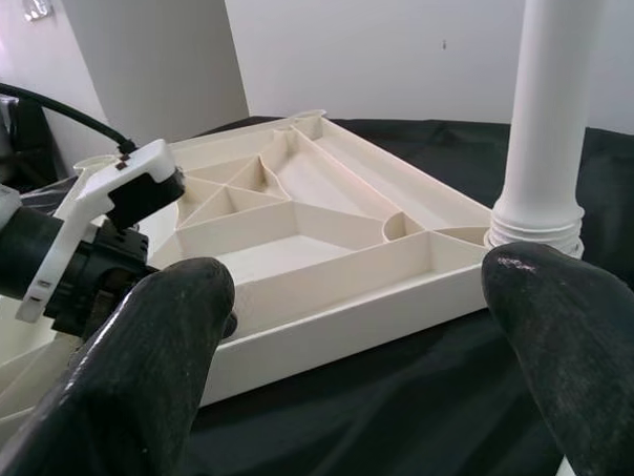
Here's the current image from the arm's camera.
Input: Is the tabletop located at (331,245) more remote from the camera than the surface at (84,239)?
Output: yes
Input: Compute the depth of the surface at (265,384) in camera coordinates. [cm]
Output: 22.7cm
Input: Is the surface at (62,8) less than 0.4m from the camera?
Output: no
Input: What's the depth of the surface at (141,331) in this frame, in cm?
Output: 6.6cm
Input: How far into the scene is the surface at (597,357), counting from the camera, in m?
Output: 0.063m
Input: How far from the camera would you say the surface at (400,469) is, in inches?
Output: 7.1in
